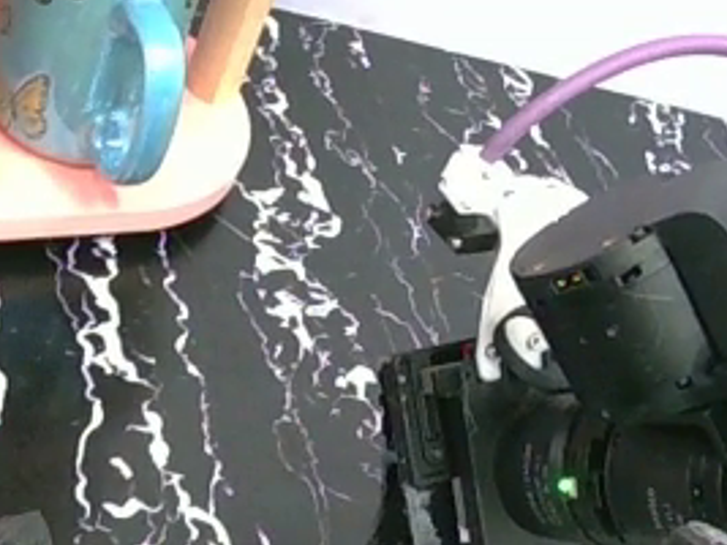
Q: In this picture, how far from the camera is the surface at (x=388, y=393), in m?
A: It's 0.398 meters away.
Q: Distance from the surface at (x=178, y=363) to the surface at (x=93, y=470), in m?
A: Approximately 0.075 meters.
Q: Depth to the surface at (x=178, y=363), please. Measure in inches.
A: 19.8 inches from the camera.
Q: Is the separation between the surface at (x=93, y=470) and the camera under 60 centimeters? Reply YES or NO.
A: YES
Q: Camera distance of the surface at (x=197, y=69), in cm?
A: Maybe 59.4 centimeters.
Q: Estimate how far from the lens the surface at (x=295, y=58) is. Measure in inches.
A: I'd say 28.3 inches.
